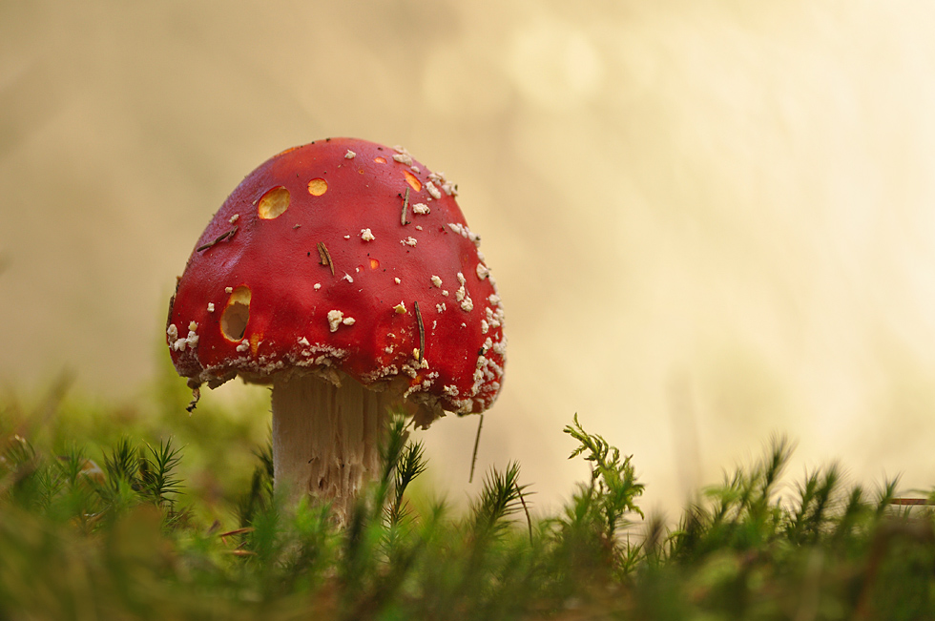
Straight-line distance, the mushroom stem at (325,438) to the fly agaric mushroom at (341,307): 4 centimetres.
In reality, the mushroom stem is 3 centimetres wide.
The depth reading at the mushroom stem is 19 centimetres.
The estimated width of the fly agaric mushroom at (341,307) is 7 centimetres.
